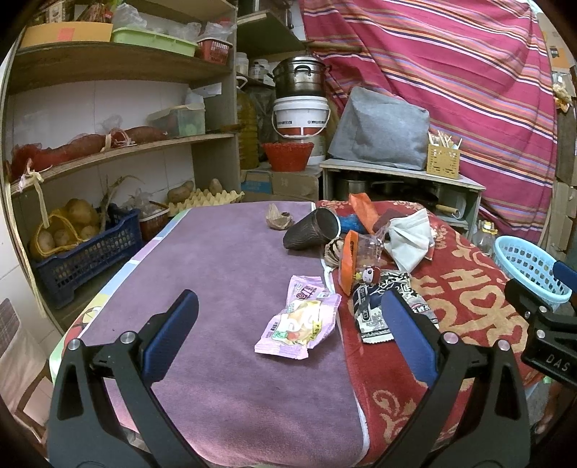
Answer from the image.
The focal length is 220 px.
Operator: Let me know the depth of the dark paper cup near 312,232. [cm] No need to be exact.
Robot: 34
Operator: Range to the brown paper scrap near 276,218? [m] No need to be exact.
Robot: 0.46
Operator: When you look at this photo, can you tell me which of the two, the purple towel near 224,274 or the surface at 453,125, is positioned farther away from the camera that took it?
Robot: surface at 453,125
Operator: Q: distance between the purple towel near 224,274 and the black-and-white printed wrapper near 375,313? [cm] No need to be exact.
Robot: 22
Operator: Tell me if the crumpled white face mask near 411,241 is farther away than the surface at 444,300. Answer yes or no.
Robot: Yes.
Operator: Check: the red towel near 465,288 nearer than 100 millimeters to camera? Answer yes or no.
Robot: No.
